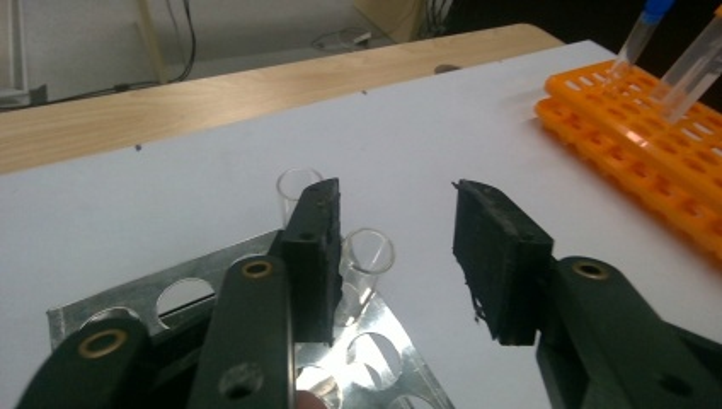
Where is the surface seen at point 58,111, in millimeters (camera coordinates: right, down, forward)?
(-252, -78, 306)

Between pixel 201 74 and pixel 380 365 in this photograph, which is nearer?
pixel 380 365

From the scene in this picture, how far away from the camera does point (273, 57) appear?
165.3cm

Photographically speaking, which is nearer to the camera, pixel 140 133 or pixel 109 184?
pixel 109 184

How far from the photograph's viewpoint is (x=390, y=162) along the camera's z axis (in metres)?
0.30

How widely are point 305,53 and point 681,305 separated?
171.8 centimetres

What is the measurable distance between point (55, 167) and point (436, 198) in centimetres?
26.3

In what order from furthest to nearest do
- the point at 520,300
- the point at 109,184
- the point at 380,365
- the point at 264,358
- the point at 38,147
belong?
the point at 38,147 → the point at 109,184 → the point at 380,365 → the point at 520,300 → the point at 264,358

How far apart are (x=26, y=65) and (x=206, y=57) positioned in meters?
0.63

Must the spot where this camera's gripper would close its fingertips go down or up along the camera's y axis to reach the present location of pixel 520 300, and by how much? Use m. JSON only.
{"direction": "down", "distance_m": 0.019}

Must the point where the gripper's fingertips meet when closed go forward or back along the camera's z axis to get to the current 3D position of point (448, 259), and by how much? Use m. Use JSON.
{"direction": "forward", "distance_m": 0.132}

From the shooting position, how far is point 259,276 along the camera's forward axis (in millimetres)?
71

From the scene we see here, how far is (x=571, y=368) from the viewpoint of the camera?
6.7cm

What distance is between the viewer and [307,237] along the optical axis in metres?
0.08

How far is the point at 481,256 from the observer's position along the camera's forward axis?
91 mm

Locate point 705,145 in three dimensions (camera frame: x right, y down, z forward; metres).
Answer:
(0.278, -0.047, 0.295)

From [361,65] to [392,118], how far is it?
0.425ft

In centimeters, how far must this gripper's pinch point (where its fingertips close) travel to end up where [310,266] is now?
4.1

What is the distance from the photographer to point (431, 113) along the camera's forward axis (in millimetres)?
351

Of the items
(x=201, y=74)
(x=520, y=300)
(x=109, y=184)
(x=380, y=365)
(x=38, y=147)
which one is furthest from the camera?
(x=201, y=74)

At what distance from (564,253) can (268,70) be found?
0.33 m

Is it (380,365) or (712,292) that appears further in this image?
(712,292)

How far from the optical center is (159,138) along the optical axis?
0.994 feet

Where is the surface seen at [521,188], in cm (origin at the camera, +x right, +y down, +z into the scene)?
(13.2, -1.3, 30.1)

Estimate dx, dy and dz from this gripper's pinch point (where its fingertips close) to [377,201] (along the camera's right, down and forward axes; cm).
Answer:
(0.2, -0.4, 15.6)

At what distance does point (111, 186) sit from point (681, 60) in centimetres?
45.1

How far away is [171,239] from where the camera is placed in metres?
0.22
